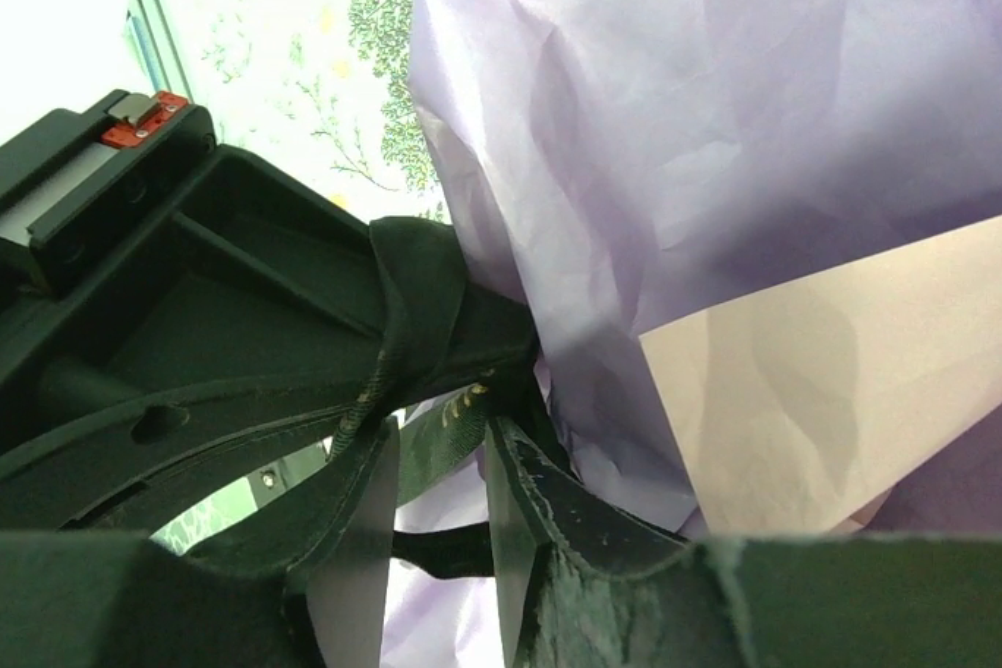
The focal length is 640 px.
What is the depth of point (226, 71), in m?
0.41
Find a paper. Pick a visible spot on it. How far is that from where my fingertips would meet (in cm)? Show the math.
Where the fingertips would meet: pixel (442, 425), depth ≈ 14.9 cm
Paper: pixel (825, 377), depth ≈ 7.1 cm
Forward = object depth - fingertip depth = 7.1 - 14.9 = -7.8 cm
Right of the fingertips ≈ 4.4 cm
Down from the fingertips ≈ -1.5 cm
Distance = √(forward² + right² + down²) = √((-7.8)² + 4.4² + (-1.5)²) = 9.1 cm
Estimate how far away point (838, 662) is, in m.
0.03
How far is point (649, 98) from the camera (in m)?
0.10
